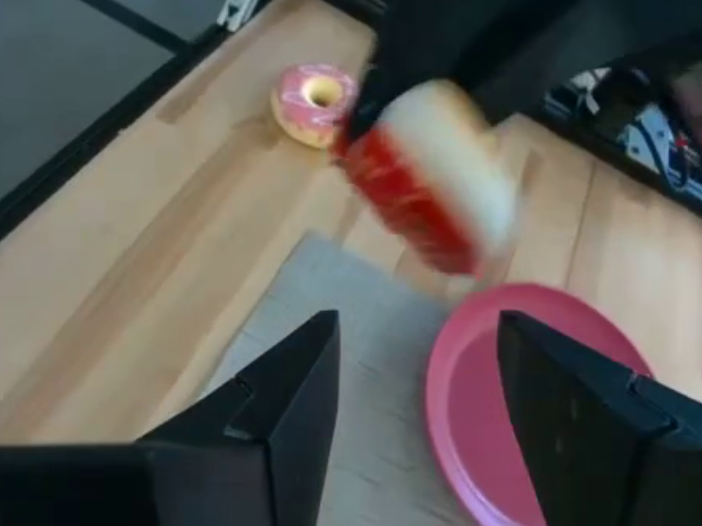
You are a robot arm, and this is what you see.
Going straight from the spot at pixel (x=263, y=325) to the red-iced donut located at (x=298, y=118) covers seventeen centimetres.
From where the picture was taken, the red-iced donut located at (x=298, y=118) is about forty-two centimetres away.
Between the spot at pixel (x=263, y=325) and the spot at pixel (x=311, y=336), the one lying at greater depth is the spot at pixel (x=263, y=325).
